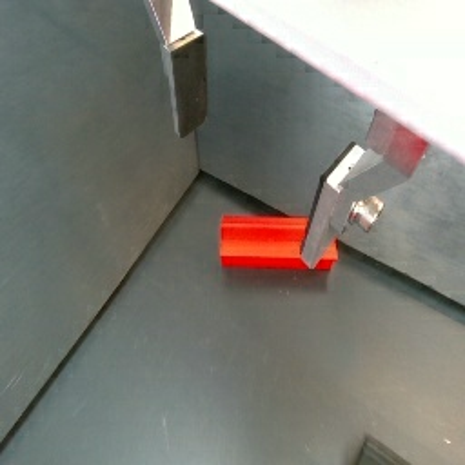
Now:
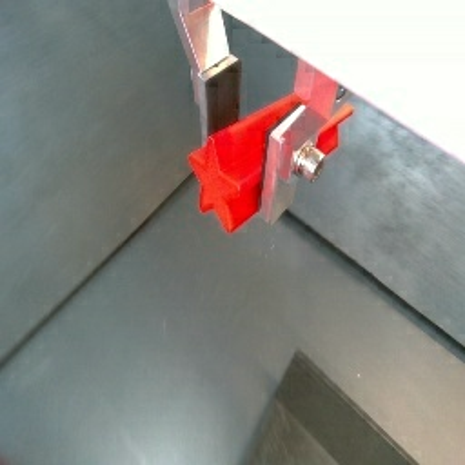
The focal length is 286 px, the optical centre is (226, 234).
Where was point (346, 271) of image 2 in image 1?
[394, 289]
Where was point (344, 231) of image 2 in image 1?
[386, 238]
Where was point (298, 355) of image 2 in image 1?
[371, 445]
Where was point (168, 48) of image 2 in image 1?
[129, 49]
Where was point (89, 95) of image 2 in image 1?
[26, 127]
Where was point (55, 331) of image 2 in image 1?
out of view
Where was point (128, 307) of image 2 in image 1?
[111, 411]
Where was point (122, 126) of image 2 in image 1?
[78, 160]
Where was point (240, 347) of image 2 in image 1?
[276, 436]
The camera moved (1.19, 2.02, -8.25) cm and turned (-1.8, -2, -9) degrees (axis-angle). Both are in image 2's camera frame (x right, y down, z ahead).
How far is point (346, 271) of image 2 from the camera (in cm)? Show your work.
Match in image 1: (394, 289)
Lens distortion: small, but non-square pixels can throw off triangulation
Depth ≈ 32.7 cm
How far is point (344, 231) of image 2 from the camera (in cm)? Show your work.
Match in image 1: (386, 238)
Lens distortion: small
With the camera's turn undone = (386, 238) rotated by (1.8, 2, 9) degrees = (397, 255)
Disparity in x = 397 - 344 = 53 px
Pixels from centre = 397 - 226 = 171 px
Depth = (focal length * move right - pixels from centre * move ahead) / disparity = (286 * 1.19 - 171 * (-8.25)) / 53 = (340.34 - (-1410.75)) / 53 = 1751.09 / 53 = 33.0 cm
